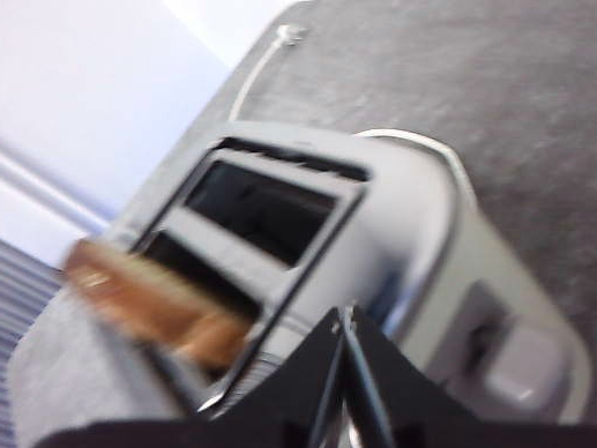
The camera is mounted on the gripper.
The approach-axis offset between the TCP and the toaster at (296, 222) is 0.123 metres.
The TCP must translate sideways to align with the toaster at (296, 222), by 0.024 metres to the left.
